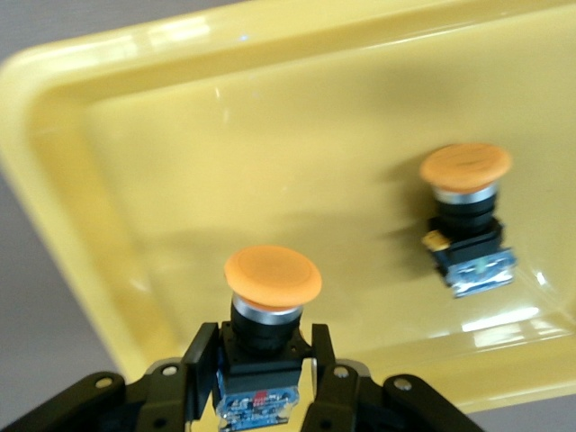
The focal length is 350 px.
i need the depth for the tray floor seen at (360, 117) 180 mm
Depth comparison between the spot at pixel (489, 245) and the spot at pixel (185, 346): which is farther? the spot at pixel (185, 346)
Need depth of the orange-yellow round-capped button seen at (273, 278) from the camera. 127 mm
